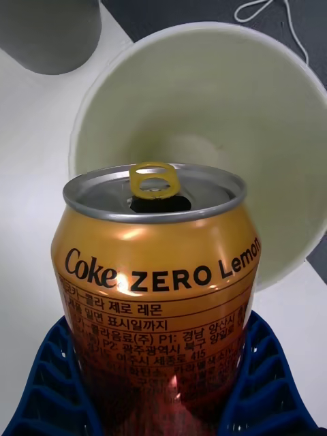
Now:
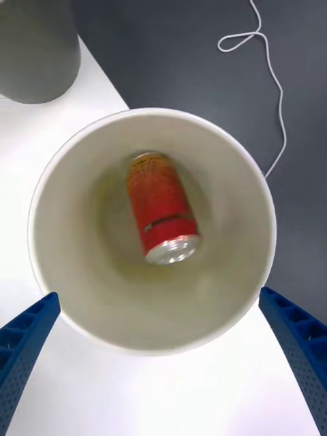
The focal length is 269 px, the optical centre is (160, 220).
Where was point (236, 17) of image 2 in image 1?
out of view
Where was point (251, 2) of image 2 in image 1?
out of view
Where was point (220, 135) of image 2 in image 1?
[272, 47]
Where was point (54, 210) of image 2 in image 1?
[94, 155]
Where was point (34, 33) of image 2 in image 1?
out of view
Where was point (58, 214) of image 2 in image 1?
[98, 161]
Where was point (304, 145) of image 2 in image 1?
out of view
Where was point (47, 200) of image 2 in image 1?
[87, 140]
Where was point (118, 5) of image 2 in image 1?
out of view
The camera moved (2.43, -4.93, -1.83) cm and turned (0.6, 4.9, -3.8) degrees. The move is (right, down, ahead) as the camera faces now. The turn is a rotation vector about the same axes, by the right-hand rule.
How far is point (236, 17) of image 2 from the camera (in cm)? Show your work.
In image 1: out of view, so can't triangulate
Depth ~ 48.4 cm
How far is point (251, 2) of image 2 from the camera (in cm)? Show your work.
In image 1: out of view, so can't triangulate
Depth ~ 48.2 cm
